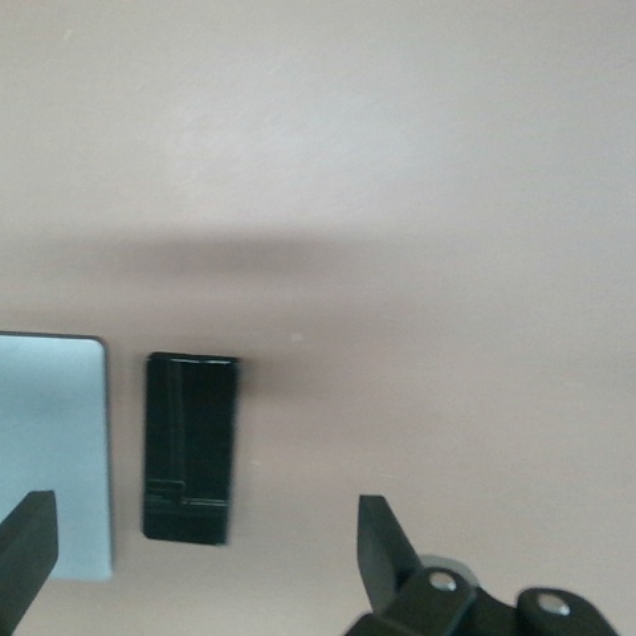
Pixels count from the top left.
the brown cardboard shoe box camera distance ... no brown cardboard shoe box in view
